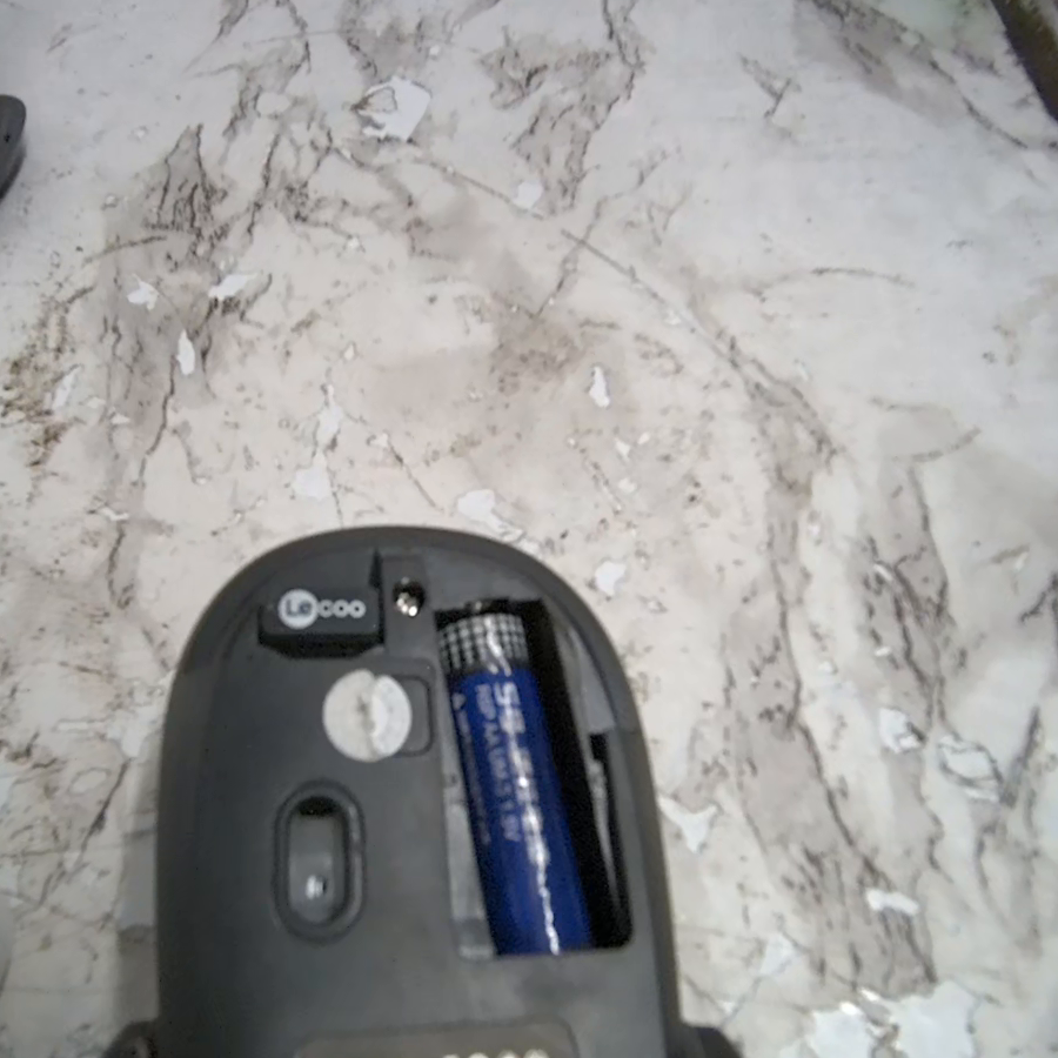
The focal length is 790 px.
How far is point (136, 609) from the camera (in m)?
0.139
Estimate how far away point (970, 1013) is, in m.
0.102
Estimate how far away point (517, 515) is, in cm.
14.2
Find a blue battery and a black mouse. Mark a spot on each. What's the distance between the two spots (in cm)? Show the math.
Blue battery: pixel (511, 788), depth ≈ 8.7 cm
Black mouse: pixel (397, 824), depth ≈ 8.4 cm
Gap in the image plane ≈ 1.3 cm
Depth gap = 8.7 - 8.4 = 0.3 cm
Distance = √(gap in the image plane² + depth gap²) = √(1.3² + 0.3²) = 1.3 cm
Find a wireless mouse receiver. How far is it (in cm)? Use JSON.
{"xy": [328, 614], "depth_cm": 9.4}
